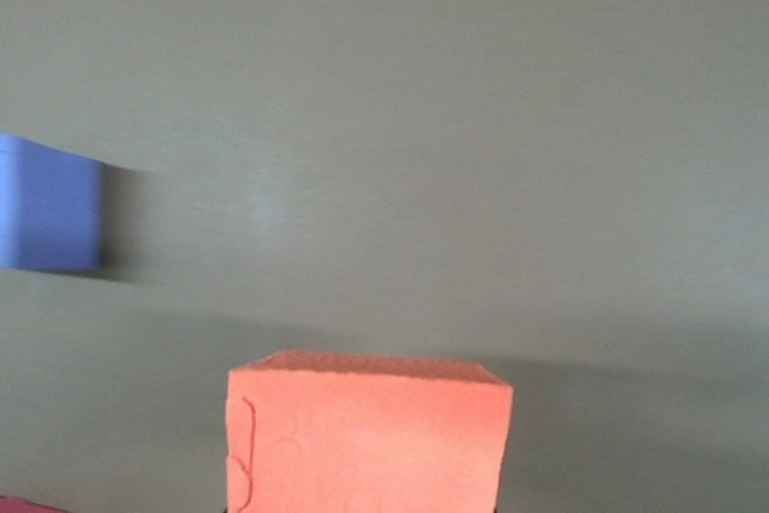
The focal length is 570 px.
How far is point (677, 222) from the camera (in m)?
0.273
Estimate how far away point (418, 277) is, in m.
0.290
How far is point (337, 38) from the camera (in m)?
0.283
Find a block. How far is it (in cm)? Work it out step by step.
Location: (12, 203)
Opposite edges: (8, 266), (16, 137)
Size in pixels = √((16 - 8)² + (266 - 137)²) = 129 px
Real size ≈ 5.7 cm
Distance from the camera = focal length × real size / size in pixels = 570 × 5.7 / 129 = 25.2 cm
